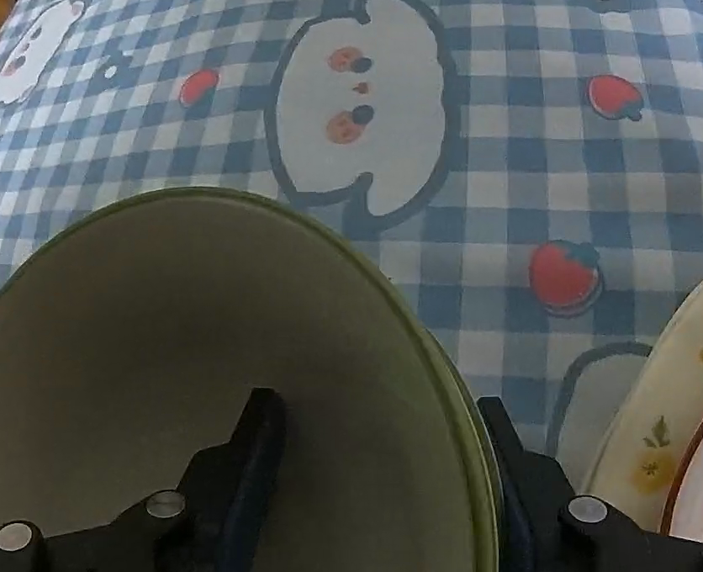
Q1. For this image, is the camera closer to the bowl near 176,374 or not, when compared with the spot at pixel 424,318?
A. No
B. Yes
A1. B.

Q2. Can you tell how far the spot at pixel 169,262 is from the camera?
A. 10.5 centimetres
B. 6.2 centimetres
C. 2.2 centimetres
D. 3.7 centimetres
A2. A.

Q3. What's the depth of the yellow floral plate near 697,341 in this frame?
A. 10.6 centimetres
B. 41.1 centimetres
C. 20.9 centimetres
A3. A.

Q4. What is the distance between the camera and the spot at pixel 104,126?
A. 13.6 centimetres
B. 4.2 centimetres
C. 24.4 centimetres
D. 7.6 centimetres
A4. C.

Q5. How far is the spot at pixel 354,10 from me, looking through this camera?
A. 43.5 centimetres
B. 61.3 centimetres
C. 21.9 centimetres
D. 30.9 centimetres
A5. C.

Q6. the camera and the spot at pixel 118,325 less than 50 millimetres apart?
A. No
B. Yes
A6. A.

